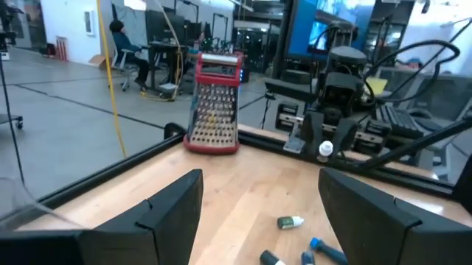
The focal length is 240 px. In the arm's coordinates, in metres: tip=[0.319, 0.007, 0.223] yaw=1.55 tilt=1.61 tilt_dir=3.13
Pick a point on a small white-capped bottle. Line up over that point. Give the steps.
Small white-capped bottle: at (325, 149)
Where the gripper would land: below the picture
Gap right in the picture: about 0.121 m
Gap up in the picture: about 0.213 m
Picture right, in the arm's axes = (cos(yaw), sin(yaw)) = (cos(1.55), sin(1.55)) = (0.021, 1.000)
Picture up, in the arm's axes = (-sin(yaw), cos(yaw)) = (-1.000, 0.021)
Move = gap right * picture right + gap up * picture up = 0.121 * (0.021, 1.000) + 0.213 * (-1.000, 0.021) = (-0.210, 0.125) m
Goal = tip + move = (0.319, 0.007) + (-0.210, 0.125) = (0.109, 0.132) m
Distance to move = sqrt((-0.210)^2 + 0.125^2) = 0.244 m
Lined up to begin with (within 0.02 m)? 0.244 >= 0.02, so no
